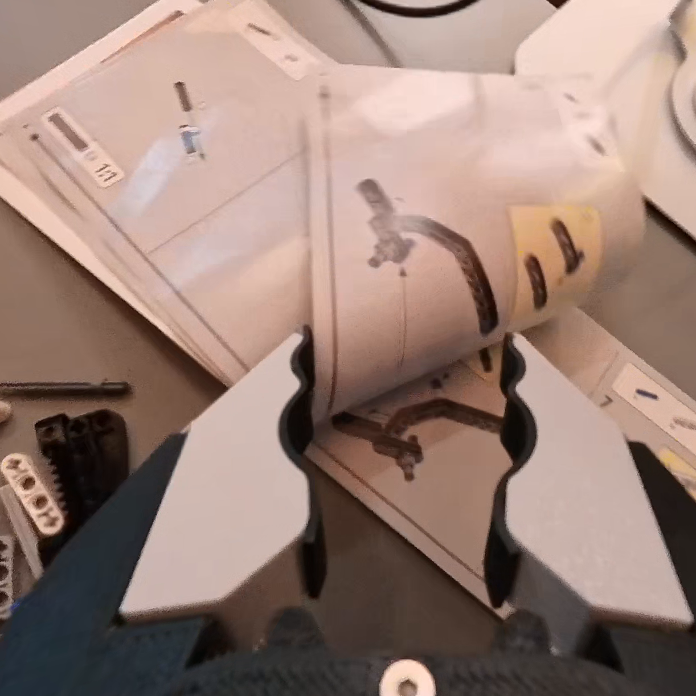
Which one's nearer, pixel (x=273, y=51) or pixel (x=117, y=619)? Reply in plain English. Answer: It's pixel (x=117, y=619).
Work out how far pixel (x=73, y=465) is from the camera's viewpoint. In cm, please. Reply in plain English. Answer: Roughly 17.0 cm from the viewpoint.
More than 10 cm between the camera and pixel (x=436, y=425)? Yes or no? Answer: Yes
